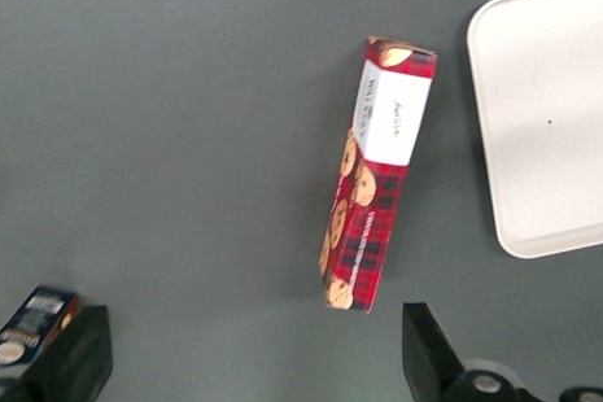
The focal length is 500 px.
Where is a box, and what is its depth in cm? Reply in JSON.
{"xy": [398, 69], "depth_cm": 38.8}
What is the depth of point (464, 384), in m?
0.102
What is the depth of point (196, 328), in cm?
56.1
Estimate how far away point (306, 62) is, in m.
0.471
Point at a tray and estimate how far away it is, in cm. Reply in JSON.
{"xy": [586, 62], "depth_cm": 46.4}
